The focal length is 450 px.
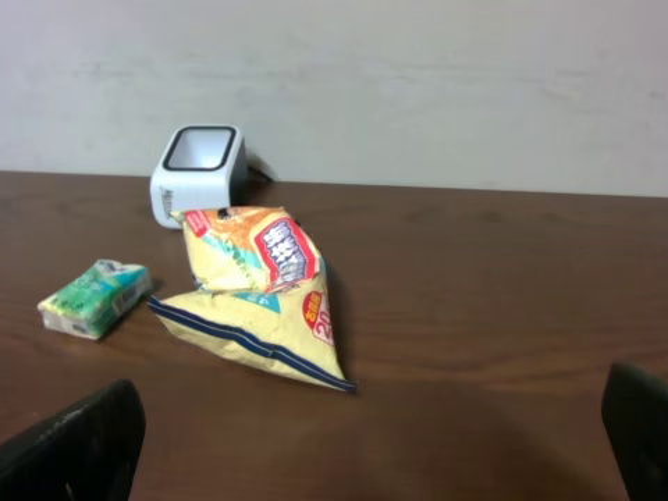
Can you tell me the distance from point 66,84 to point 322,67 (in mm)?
344

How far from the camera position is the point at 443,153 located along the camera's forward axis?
573mm

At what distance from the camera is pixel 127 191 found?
0.619 metres

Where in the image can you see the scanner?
[201,176]

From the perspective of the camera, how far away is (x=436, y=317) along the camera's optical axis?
0.373 meters

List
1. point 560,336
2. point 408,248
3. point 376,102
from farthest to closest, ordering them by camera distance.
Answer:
1. point 376,102
2. point 408,248
3. point 560,336

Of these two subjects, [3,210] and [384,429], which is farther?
[3,210]

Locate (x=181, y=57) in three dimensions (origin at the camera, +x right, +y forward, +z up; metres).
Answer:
(-0.187, 0.568, 0.238)

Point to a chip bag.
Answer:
(256, 284)

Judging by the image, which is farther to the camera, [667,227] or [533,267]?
[667,227]

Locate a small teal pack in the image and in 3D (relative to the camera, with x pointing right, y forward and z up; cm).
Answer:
(92,295), at (-18.9, 36.5, -3.5)

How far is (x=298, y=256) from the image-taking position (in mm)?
350

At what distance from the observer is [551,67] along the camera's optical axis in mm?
498

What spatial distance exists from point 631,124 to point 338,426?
49.4cm

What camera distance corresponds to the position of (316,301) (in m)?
0.303

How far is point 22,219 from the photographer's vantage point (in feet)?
1.832

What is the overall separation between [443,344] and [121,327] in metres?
0.260

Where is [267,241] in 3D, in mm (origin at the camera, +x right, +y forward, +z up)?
(-53, 374, 7)

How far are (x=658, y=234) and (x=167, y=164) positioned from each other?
0.548 metres

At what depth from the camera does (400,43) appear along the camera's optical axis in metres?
0.514
